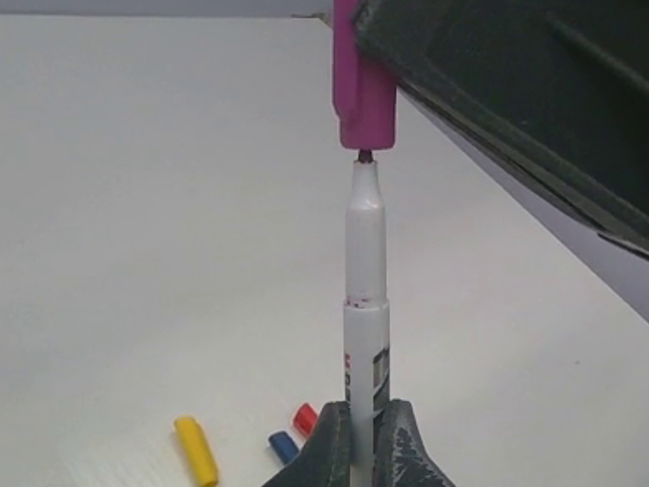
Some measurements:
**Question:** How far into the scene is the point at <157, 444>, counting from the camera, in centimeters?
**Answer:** 35.3 centimeters

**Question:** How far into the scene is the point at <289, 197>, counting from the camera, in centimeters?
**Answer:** 55.6 centimeters

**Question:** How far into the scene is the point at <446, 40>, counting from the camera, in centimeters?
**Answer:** 11.7 centimeters

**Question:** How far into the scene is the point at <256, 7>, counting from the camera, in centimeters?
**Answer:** 81.7 centimeters

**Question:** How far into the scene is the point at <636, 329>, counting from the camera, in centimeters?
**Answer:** 59.2 centimeters

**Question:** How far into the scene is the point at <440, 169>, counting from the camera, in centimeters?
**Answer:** 68.3 centimeters

